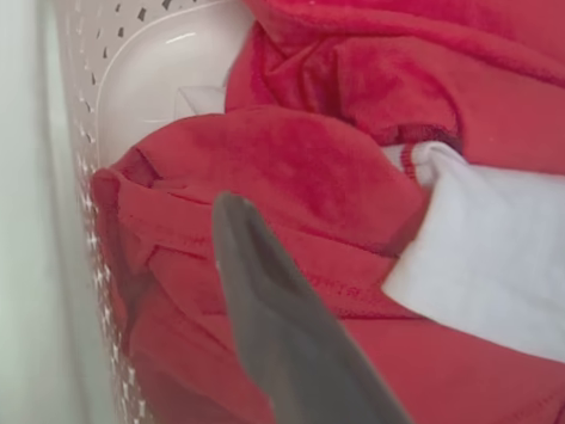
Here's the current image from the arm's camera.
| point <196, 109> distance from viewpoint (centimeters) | 23.6 |
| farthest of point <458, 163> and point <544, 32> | point <544, 32> |
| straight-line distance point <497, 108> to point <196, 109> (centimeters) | 10.4 |
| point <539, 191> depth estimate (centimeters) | 21.5 |
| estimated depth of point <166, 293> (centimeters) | 20.8 |
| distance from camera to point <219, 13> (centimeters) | 24.0 |
